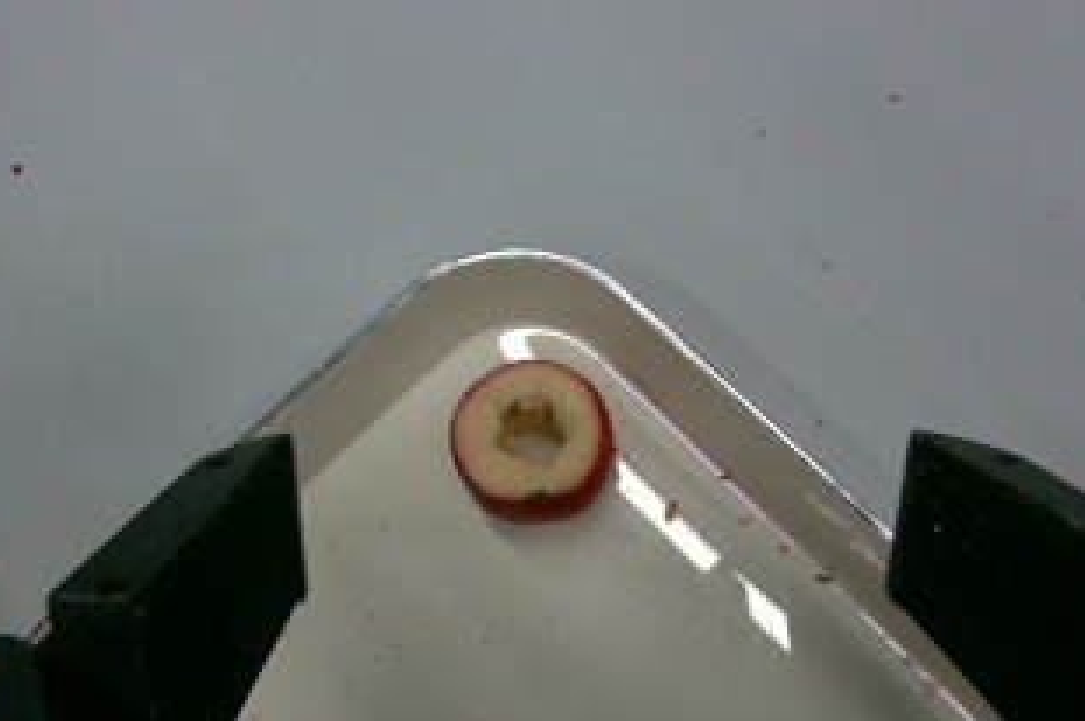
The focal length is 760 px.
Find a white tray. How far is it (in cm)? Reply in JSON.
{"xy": [628, 673], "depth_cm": 13.7}
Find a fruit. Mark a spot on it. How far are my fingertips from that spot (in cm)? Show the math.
Where the fingertips would meet: pixel (587, 463), depth ≈ 11.2 cm
Fruit: pixel (530, 421), depth ≈ 13.9 cm
Forward = object depth − fingertip depth = 13.9 − 11.2 = 2.7 cm
Right of the fingertips ≈ -0.8 cm
Down from the fingertips ≈ -0.6 cm
Distance = √(forward² + right² + down²) = √(2.7² + (-0.8)² + (-0.6)²) = 2.9 cm
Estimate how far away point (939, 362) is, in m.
0.145
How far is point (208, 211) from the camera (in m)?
0.186
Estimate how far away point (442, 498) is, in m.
0.152
